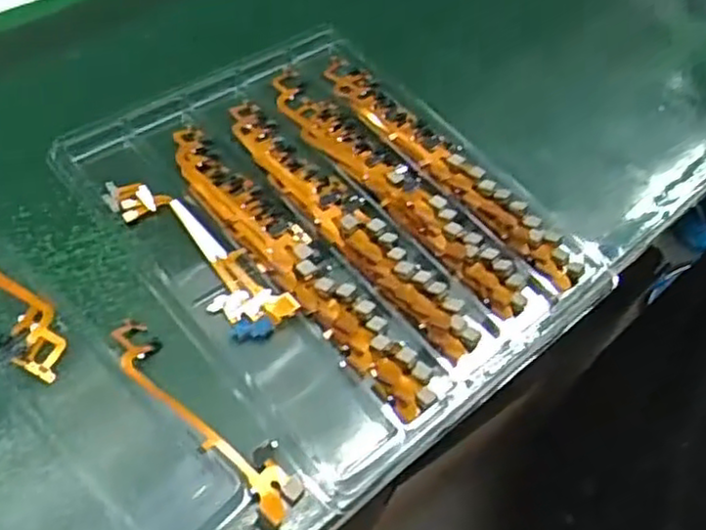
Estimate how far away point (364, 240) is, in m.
0.42
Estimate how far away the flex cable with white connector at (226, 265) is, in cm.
40.0
